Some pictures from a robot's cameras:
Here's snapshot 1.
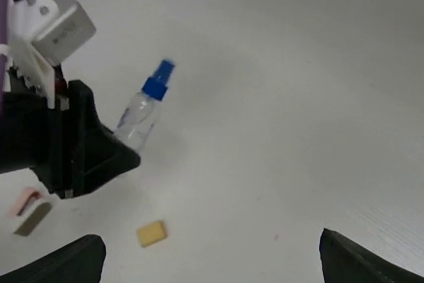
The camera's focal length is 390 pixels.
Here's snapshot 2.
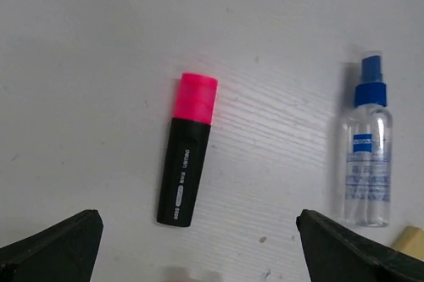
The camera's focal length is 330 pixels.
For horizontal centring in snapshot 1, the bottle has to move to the right.
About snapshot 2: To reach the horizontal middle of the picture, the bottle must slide left.
